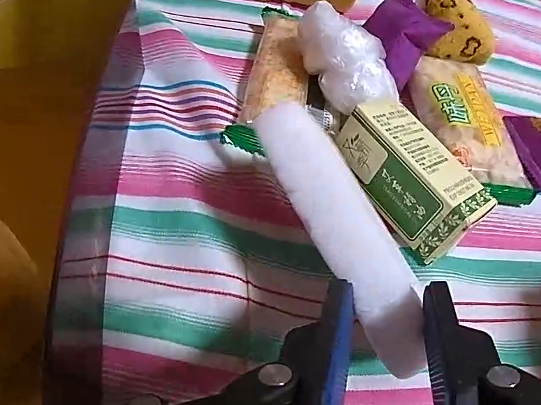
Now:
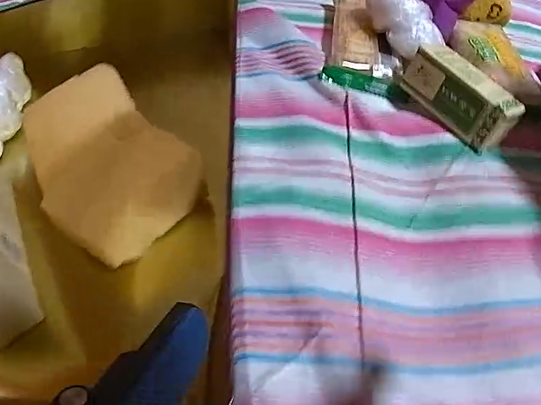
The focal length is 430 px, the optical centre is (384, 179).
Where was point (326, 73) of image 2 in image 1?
[230, 135]
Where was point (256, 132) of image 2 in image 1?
[132, 219]
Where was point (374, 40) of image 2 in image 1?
[303, 86]
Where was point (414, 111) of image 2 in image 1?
hidden
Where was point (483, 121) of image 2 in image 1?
[435, 227]
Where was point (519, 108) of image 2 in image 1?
[488, 205]
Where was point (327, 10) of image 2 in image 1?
[256, 34]
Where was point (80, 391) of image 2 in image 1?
on the gripper
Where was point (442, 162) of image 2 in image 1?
hidden
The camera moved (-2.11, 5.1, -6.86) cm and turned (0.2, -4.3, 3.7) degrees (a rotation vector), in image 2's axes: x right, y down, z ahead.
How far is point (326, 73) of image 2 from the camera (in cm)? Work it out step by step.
Same point in image 1: (230, 135)
Lens distortion: too large to triangulate
Depth ≈ 26.6 cm
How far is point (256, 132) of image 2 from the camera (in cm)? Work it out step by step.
Same point in image 1: (132, 219)
Lens distortion: too large to triangulate
Depth ≈ 23.9 cm
